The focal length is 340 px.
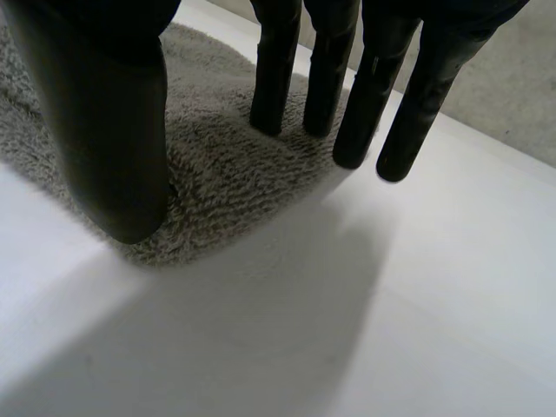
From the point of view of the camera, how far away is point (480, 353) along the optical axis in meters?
0.14

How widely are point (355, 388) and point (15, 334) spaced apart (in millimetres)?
96

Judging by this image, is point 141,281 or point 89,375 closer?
point 89,375

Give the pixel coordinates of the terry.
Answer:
(226, 165)

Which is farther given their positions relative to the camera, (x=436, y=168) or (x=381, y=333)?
(x=436, y=168)

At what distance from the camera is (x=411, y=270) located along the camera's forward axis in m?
0.17

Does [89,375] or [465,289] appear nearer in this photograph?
[89,375]

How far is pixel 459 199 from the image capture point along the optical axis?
10.58 inches

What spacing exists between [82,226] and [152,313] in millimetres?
42

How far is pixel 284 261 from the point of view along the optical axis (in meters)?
0.14

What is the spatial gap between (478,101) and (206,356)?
0.63 metres

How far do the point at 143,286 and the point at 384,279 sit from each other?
4.06 inches

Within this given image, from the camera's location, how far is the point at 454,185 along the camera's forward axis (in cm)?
29.3

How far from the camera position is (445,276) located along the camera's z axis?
0.576 ft

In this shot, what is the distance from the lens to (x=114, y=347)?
9.2 cm

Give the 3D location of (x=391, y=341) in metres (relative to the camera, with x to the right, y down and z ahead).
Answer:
(0.043, 0.051, 0.127)

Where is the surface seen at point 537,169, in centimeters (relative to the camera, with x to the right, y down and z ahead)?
(36.9, -5.0, 47.6)

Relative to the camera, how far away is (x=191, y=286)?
11.5cm
